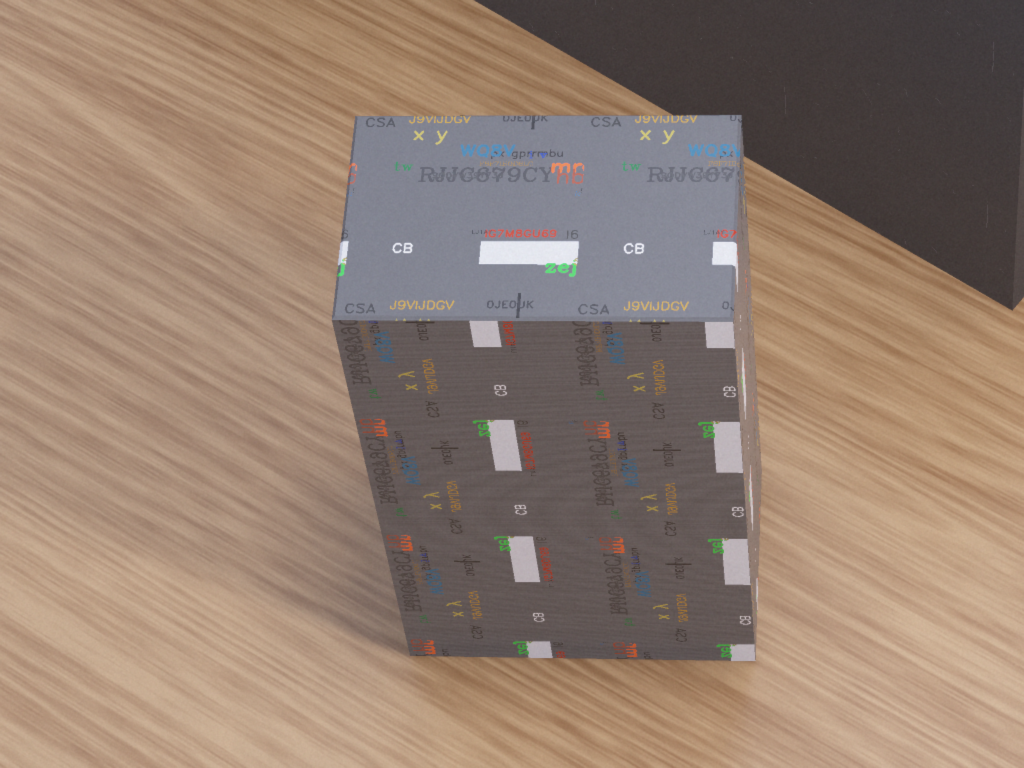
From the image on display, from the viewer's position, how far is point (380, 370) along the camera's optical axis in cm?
85.2

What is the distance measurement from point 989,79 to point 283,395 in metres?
0.230

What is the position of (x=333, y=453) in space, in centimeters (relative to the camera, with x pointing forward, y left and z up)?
(101.3, 5.2, -2.0)

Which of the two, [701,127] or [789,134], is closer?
[701,127]

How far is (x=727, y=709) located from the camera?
0.955 meters

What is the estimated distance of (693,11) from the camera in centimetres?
101.8

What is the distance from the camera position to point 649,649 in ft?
3.150

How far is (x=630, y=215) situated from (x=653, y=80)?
225 mm

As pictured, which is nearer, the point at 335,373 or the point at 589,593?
the point at 589,593

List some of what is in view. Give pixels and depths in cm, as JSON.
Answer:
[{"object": "box", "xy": [557, 381], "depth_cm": 85.1}]

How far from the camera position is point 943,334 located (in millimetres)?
1016

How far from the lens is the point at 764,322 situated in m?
1.024

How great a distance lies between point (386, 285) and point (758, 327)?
21.1cm

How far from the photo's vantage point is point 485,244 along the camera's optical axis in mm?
843

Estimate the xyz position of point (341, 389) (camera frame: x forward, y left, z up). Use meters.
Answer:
(1.025, 0.050, -0.002)

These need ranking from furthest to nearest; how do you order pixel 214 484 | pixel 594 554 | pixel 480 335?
pixel 214 484, pixel 594 554, pixel 480 335

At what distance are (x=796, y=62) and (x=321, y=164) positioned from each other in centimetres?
15.9

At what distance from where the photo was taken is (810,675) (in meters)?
0.958
